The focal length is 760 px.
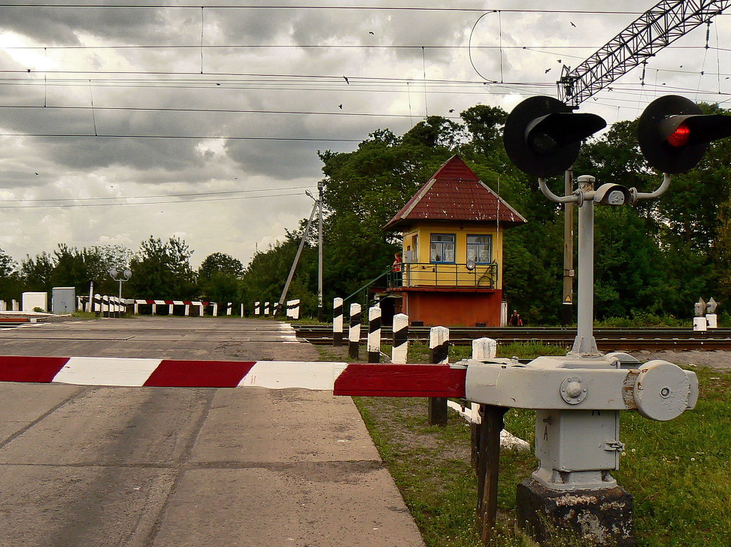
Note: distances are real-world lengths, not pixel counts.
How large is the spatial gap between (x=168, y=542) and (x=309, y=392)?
5.36 meters

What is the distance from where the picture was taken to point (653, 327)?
26.2 m

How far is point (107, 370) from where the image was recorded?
4.43m

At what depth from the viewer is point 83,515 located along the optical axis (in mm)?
4634

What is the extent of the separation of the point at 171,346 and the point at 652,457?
10.6 m

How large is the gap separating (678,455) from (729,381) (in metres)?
5.12

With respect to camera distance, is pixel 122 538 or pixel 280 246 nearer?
pixel 122 538

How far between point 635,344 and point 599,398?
13.3 meters

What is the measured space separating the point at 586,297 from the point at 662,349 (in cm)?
1282

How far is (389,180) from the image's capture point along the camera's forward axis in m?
46.1

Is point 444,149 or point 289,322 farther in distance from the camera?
point 444,149

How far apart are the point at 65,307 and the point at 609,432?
4080 centimetres

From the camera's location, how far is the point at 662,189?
4.58 metres

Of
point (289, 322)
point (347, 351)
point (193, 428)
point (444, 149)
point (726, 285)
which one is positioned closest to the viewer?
point (193, 428)

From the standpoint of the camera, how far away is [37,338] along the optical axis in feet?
54.4

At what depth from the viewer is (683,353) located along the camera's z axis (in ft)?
50.3

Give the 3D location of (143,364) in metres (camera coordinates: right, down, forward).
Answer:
(-1.29, 0.53, 4.37)

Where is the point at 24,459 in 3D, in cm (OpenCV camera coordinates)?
(-268, 146, 592)

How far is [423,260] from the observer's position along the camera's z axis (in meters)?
35.7

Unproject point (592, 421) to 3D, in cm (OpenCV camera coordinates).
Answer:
(120, 78, 401)

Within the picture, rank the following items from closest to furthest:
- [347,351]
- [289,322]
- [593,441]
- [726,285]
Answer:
[593,441]
[347,351]
[289,322]
[726,285]

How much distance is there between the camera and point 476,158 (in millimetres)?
49692

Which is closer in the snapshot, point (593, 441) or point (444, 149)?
point (593, 441)
